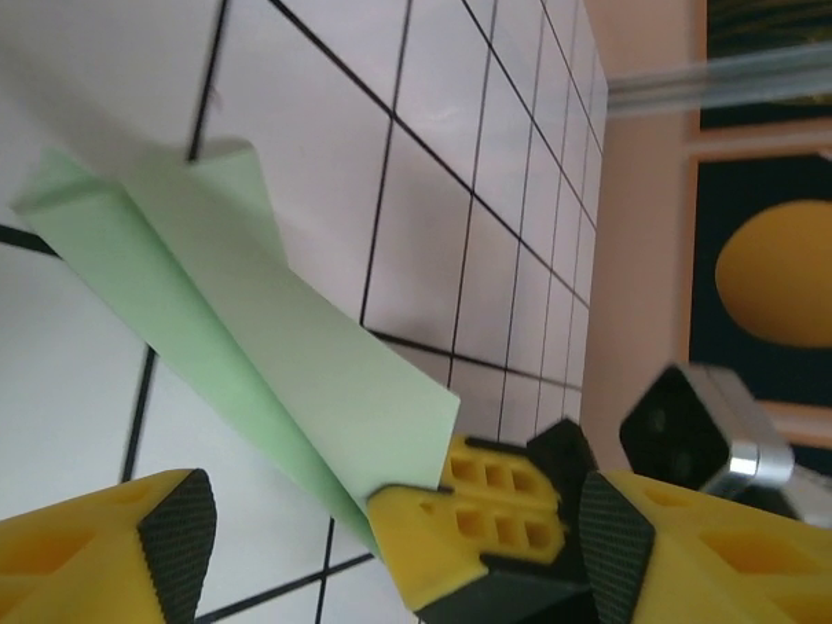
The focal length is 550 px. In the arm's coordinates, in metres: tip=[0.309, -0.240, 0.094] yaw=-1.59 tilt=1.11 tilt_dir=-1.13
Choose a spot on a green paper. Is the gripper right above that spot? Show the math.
Green paper: at (374, 417)
Going straight down, the gripper lands at: (98, 425)
Error right in the image ≈ 0.050 m
Error up in the image ≈ -0.002 m
Image right, in the arm's axes = (cos(yaw), sin(yaw)) = (cos(-1.59), sin(-1.59)) = (-0.019, -1.000)
Image up, in the arm's axes = (-sin(yaw), cos(yaw)) = (1.000, -0.019)
Move = error right · image right + error up · image up = 0.050 · (-0.019, -1.000) + (-0.002) · (1.000, -0.019) = (-0.003, -0.050) m
New position = tip + move = (0.309, -0.240) + (-0.003, -0.050) = (0.306, -0.290) m
Length of the move = √((-0.003)² + (-0.050)²) = 0.050 m
Lined up (within 0.02 m)? 0.050 ≥ 0.02, so no
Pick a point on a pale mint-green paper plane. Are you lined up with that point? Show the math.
Pale mint-green paper plane: at (176, 242)
Going straight down, the gripper lands at: (98, 425)
Error right in the image ≈ 0.020 m
Error up in the image ≈ 0.046 m
Image right, in the arm's axes = (cos(yaw), sin(yaw)) = (cos(-1.59), sin(-1.59)) = (-0.019, -1.000)
Image up, in the arm's axes = (-sin(yaw), cos(yaw)) = (1.000, -0.019)
Move = error right · image right + error up · image up = 0.020 · (-0.019, -1.000) + 0.046 · (1.000, -0.019) = (0.046, -0.021) m
New position = tip + move = (0.309, -0.240) + (0.046, -0.021) = (0.355, -0.261) m
Length of the move = √(0.046² + (-0.021)²) = 0.051 m
Lined up (within 0.02 m)? 0.051 ≥ 0.02, so no
